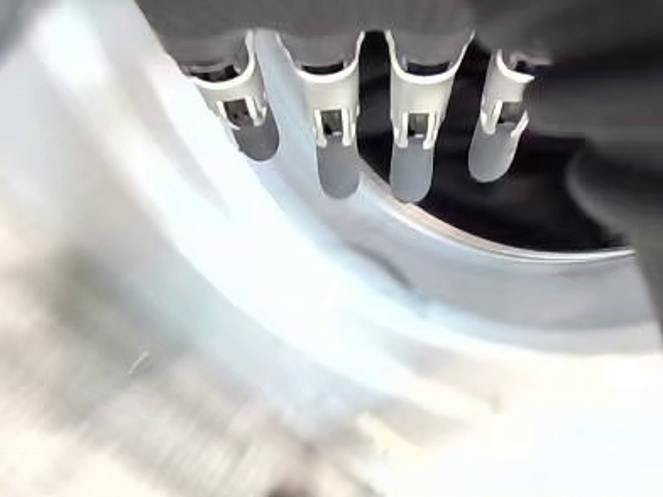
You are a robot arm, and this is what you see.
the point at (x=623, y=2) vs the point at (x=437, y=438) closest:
the point at (x=623, y=2)
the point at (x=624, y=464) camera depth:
28.0 cm
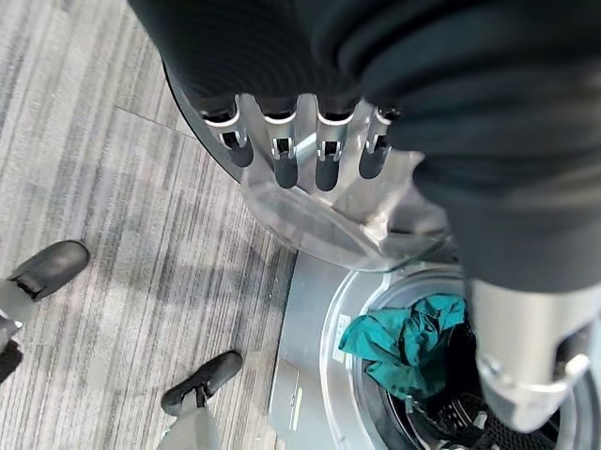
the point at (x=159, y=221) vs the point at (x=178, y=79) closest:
the point at (x=178, y=79)
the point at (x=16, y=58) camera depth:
45.9 cm
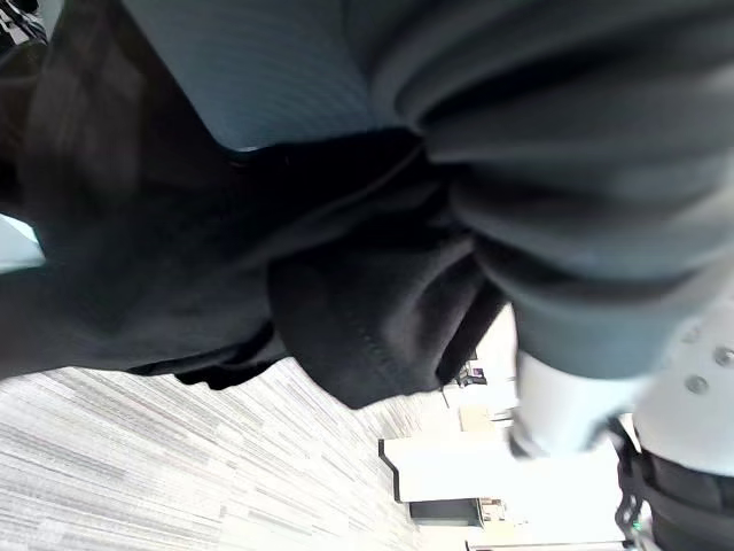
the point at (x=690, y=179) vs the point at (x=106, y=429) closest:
the point at (x=690, y=179)
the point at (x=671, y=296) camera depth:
8.9 cm
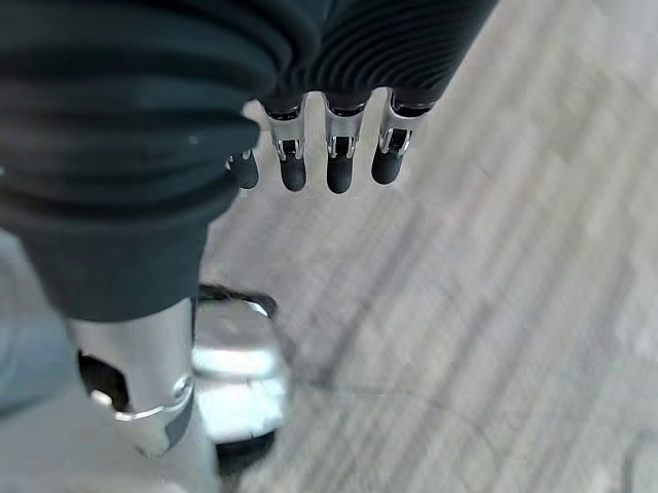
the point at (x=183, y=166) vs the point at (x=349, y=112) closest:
the point at (x=183, y=166)
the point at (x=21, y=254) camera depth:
22.1 cm
